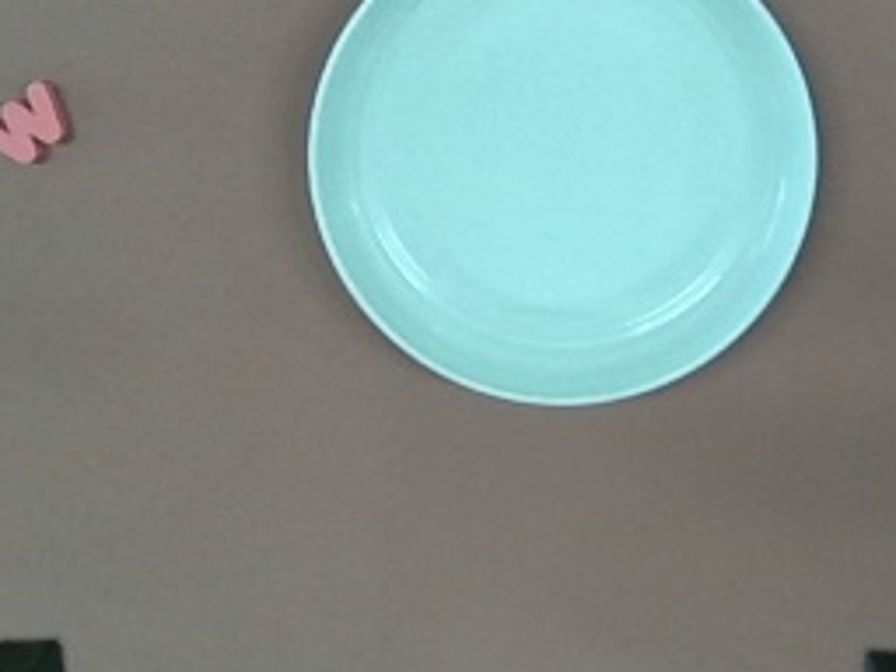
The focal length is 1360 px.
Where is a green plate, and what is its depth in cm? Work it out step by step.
Pixel: (561, 159)
Edge pixels: (309, 157), (817, 157)
Apparent size = 817 − 309 = 508 px
True size ≈ 19.9 cm
Distance from the camera = focal length × true size ÷ apparent size = 1360 × 19.9 ÷ 508 = 53.3 cm
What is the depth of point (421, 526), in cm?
59.4
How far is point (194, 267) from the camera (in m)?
0.570
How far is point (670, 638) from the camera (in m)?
0.603
